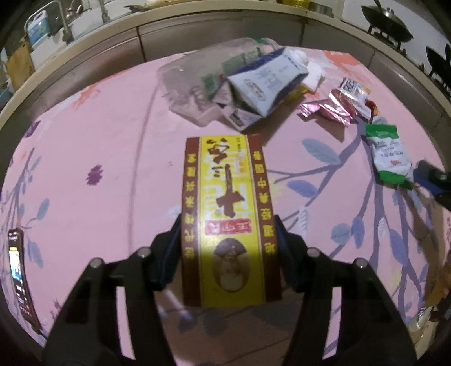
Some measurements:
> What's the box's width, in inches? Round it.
2 inches.
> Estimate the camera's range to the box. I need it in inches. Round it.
4 inches.
